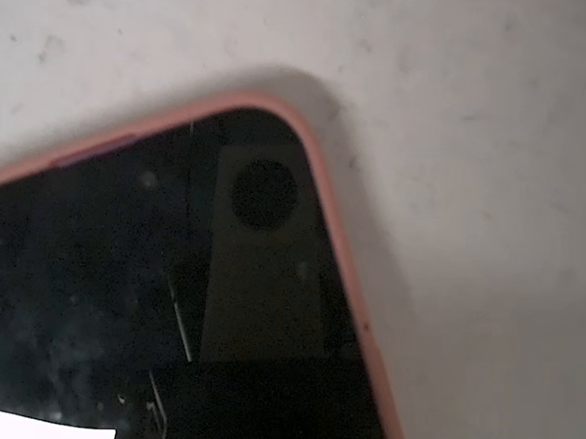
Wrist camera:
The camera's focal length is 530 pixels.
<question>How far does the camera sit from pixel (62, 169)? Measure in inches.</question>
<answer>~3.4 in</answer>
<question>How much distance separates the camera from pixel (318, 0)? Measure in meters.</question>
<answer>~0.098 m</answer>
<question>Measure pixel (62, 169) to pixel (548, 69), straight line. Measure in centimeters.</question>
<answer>~8.8 cm</answer>
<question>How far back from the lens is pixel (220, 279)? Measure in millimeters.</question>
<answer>~89 mm</answer>
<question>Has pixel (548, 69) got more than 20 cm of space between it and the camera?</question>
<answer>no</answer>
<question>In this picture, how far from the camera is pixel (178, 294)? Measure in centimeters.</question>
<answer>~8.8 cm</answer>
